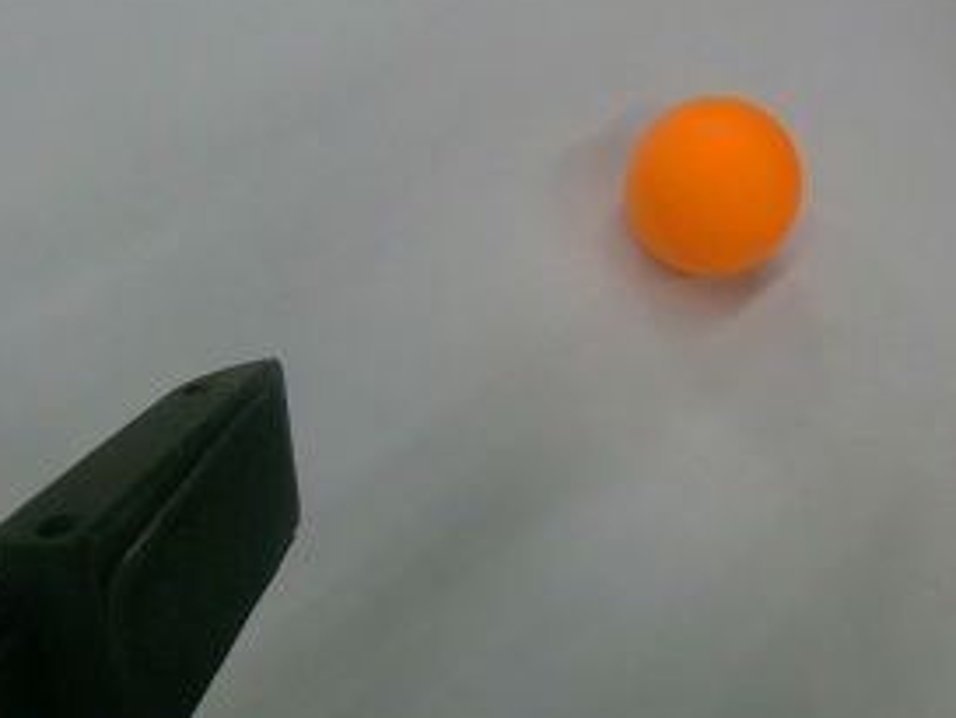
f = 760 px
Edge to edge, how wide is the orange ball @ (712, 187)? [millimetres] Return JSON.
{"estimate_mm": 38}
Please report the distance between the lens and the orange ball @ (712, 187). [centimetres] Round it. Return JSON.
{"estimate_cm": 16}
